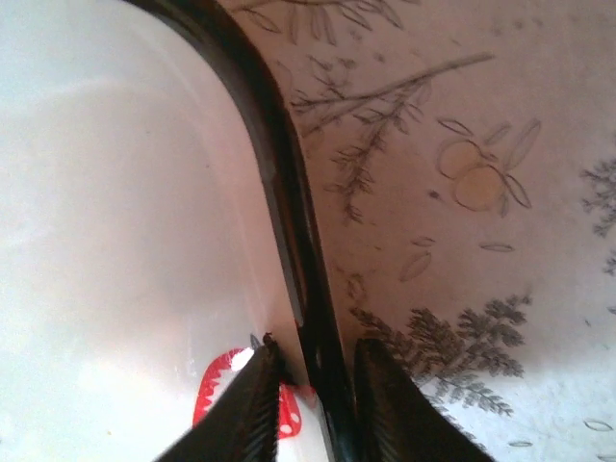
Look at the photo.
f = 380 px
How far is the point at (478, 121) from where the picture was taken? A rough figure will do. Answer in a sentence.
The point at (478, 121) sits 7 centimetres from the camera.
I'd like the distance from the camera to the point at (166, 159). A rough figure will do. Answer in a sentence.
The point at (166, 159) lies at roughly 9 centimetres from the camera.
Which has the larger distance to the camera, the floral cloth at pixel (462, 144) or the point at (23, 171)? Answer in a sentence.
Ranking the floral cloth at pixel (462, 144) and the point at (23, 171) by depth, the farther comes out as the point at (23, 171).
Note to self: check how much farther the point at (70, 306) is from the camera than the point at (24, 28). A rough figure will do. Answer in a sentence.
The front-to-back separation from the point at (24, 28) back to the point at (70, 306) is 3 centimetres.
